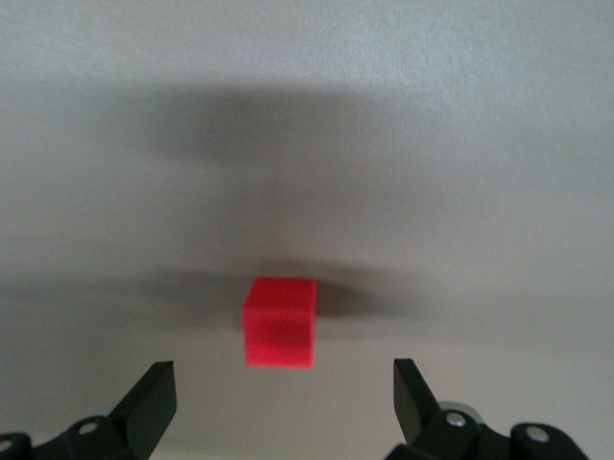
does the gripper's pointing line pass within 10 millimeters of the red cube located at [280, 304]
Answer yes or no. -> No.
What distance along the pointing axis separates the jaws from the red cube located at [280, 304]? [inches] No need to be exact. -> 1 inch.
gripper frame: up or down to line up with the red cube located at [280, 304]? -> It's up in the gripper's frame.
